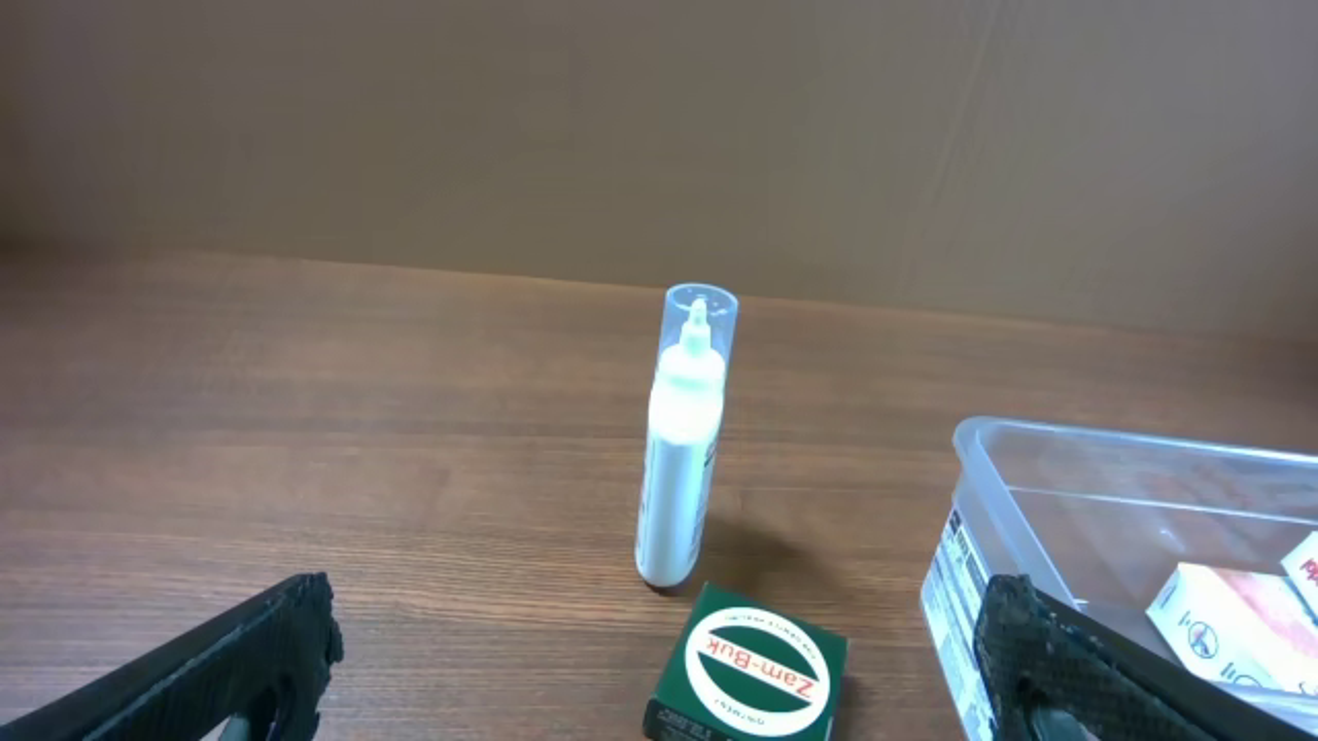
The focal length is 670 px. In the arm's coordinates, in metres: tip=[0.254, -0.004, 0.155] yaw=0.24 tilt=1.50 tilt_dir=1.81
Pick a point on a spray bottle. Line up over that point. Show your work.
Spray bottle: pixel (686, 445)
Where the gripper would land: below the image
Offset right in the image ≈ 0.019 m
Offset up in the image ≈ 0.155 m
Image right, in the arm's axes = (cos(yaw), sin(yaw)) = (cos(0.24), sin(0.24)) = (0.971, 0.238)
Image up, in the arm's axes = (-sin(yaw), cos(yaw)) = (-0.238, 0.971)
Move = offset right × image right + offset up × image up = 0.019 × (0.971, 0.238) + 0.155 × (-0.238, 0.971) = (-0.018, 0.155) m
New position = tip + move = (0.254, -0.004) + (-0.018, 0.155) = (0.236, 0.151) m
Distance to move = √((-0.018)² + 0.155²) = 0.156 m
Lined up to begin with (within 0.02 m)? 0.156 ≥ 0.02, so no
